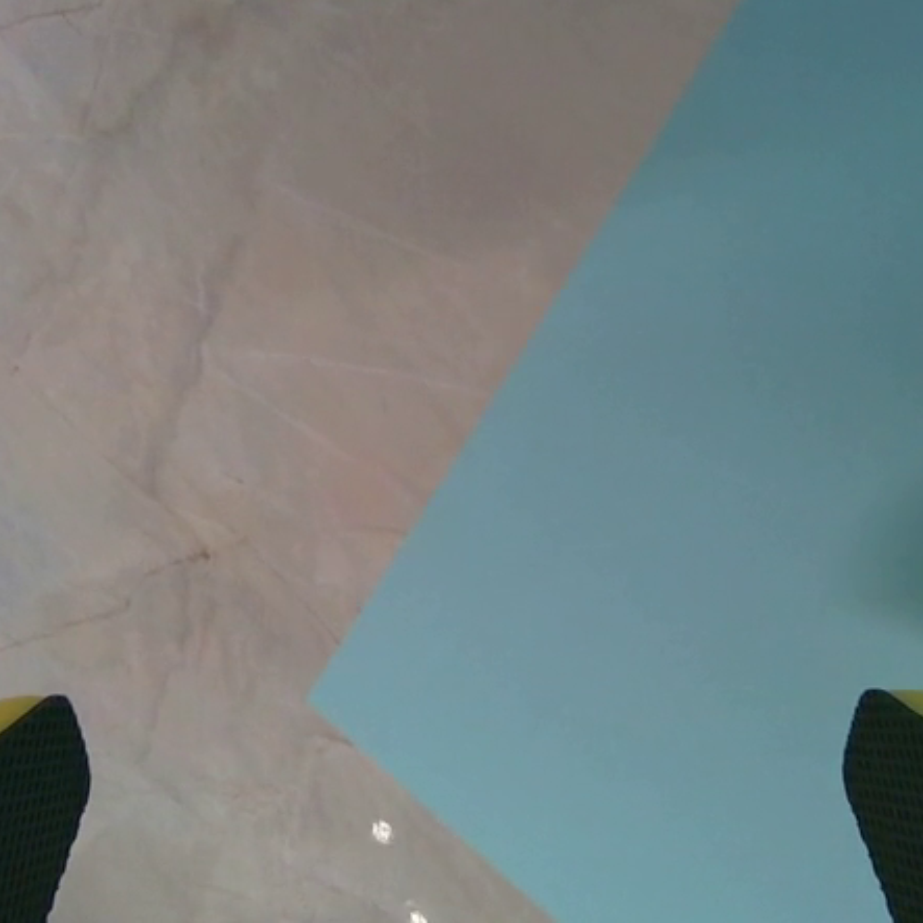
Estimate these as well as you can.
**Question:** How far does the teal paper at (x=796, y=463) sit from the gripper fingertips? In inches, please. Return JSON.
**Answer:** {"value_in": 2.1}

